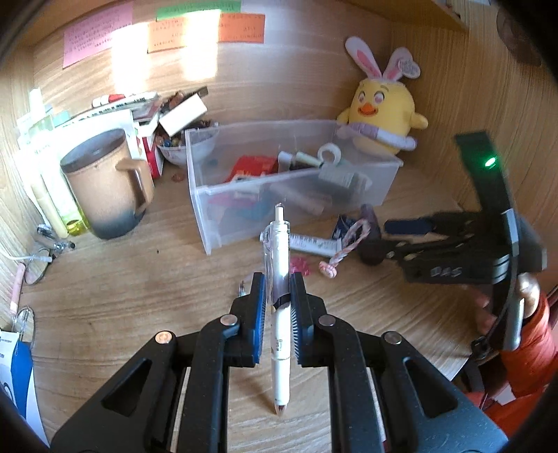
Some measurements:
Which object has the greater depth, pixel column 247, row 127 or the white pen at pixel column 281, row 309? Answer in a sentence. I think pixel column 247, row 127.
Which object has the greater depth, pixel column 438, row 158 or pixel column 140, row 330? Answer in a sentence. I think pixel column 438, row 158.
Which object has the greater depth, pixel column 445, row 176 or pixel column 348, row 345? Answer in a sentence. I think pixel column 445, row 176.
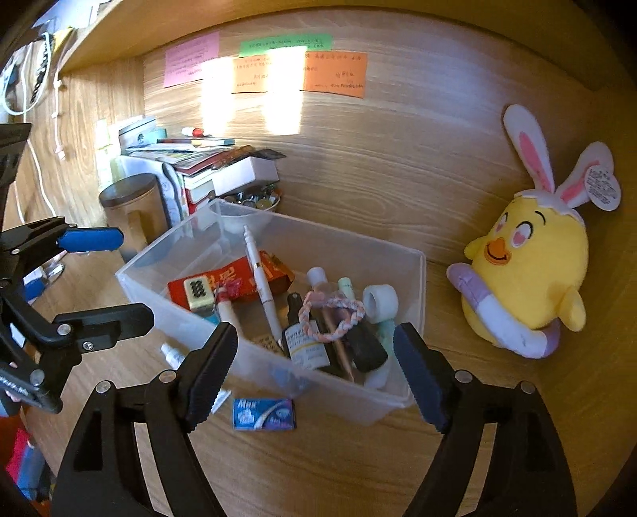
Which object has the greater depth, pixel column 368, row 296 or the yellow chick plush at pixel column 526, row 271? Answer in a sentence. I think pixel column 368, row 296.
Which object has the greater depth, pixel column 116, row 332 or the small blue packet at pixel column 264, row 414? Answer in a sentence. I think the small blue packet at pixel column 264, row 414.
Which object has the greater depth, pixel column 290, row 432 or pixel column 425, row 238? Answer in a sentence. I think pixel column 425, row 238.
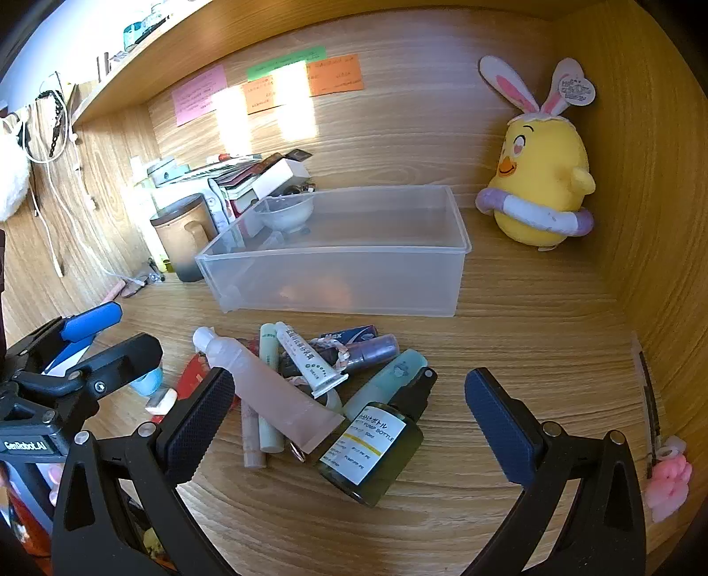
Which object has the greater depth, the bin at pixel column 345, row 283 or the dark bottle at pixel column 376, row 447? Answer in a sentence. I think the bin.
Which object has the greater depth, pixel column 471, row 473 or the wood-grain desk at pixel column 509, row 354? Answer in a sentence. I think the wood-grain desk at pixel column 509, row 354.
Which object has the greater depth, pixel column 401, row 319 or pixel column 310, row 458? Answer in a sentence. I think pixel column 401, row 319.
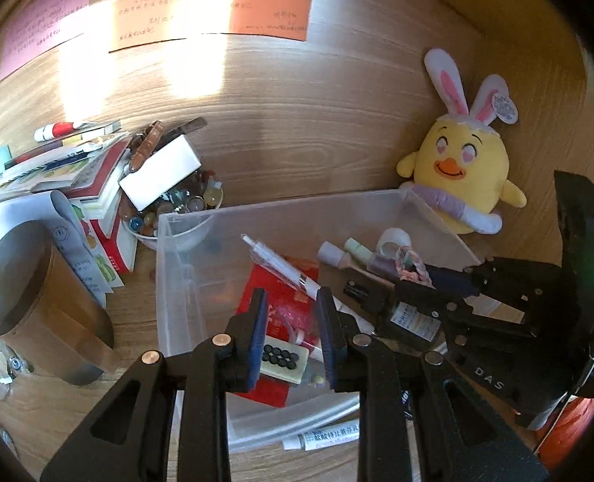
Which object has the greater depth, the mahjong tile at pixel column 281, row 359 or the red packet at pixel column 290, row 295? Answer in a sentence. I think the red packet.
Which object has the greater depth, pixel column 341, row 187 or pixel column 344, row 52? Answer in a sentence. I think pixel column 341, row 187.
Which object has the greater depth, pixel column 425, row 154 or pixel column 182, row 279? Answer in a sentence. I think pixel column 425, row 154.
